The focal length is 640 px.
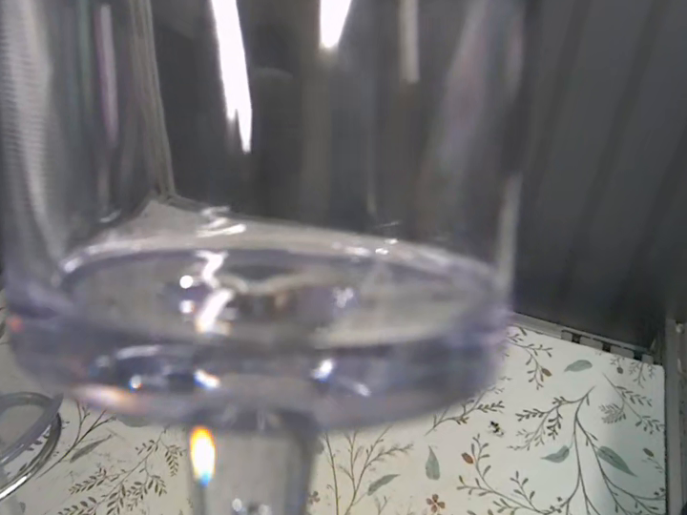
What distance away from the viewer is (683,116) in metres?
0.622

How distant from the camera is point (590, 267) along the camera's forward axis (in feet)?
2.437

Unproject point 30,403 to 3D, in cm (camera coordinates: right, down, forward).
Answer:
(-11.4, 5.0, 21.8)

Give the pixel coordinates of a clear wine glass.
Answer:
(256,77)

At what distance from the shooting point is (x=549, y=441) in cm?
62.2

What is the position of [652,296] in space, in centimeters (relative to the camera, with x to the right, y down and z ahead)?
(31.7, 3.8, 74.2)

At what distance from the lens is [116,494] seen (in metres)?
0.542

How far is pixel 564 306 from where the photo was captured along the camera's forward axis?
0.782m

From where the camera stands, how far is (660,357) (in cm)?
72.1

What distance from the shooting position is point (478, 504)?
0.569 metres

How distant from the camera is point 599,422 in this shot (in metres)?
0.640
